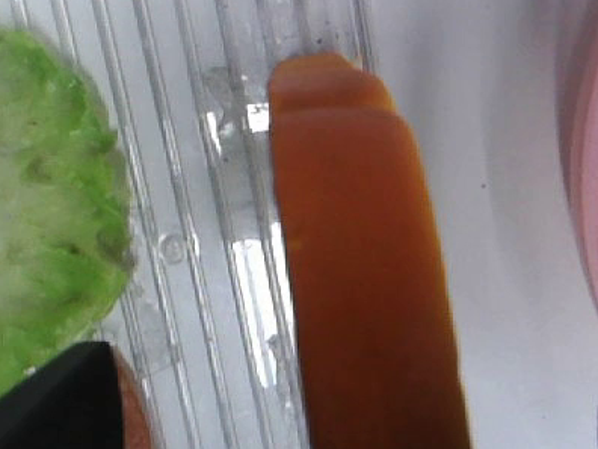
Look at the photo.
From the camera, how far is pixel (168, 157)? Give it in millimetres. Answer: 219
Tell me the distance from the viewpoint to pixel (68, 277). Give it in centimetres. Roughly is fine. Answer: 22
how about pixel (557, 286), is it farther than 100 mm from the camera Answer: yes
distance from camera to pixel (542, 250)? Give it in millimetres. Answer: 218
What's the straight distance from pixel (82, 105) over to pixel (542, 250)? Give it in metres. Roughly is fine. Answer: 0.14
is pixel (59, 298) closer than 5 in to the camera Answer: no
